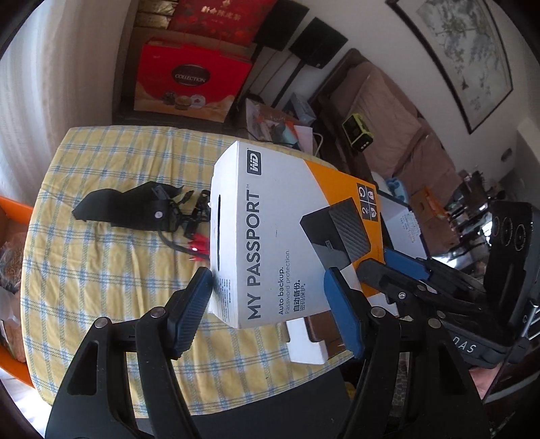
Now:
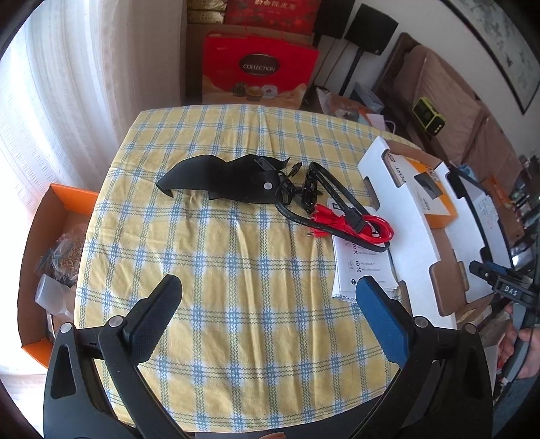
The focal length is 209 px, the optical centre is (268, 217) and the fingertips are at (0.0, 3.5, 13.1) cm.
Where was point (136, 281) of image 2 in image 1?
[61, 293]
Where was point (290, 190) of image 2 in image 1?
[178, 218]
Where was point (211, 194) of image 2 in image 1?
[111, 223]
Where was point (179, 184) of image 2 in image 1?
[86, 215]
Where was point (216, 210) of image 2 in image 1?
[117, 236]
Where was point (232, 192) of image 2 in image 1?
[128, 221]
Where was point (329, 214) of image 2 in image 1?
[204, 242]
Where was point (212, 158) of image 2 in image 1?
[111, 193]
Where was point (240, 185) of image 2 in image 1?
[136, 214]
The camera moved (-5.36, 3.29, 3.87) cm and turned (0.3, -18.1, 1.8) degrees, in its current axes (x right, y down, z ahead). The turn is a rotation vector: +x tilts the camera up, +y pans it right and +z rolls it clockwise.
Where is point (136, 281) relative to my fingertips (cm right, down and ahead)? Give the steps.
Match in image 1: (61, 293)
Lens distortion: too large to triangulate
Depth ~ 14.9 cm
Right of the camera ~ -11.5 cm
Down from the camera ~ 5.5 cm
From the fingertips = (right, down, depth) - fingertips = (-11.5, 5.5, 14.9) - (0.0, 3.5, 13.1) = (-11.5, 2.0, 1.8) cm
Between the fingers? no
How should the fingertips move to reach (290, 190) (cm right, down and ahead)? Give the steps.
Match in image 1: (178, 218)
Lens distortion: too large to triangulate
Depth ~ 21.8 cm
Right of the camera = (x - centre x) * depth / focal length = (290 - 268) * 21.8 / 209 = 2.3 cm
Down from the camera = (y - centre y) * depth / focal length = (190 - 217) * 21.8 / 209 = -2.8 cm
From the fingertips = (right, down, depth) - fingertips = (2.3, -2.8, 21.8) - (0.0, 3.5, 13.1) = (2.3, -6.3, 8.7) cm
Between the fingers? no
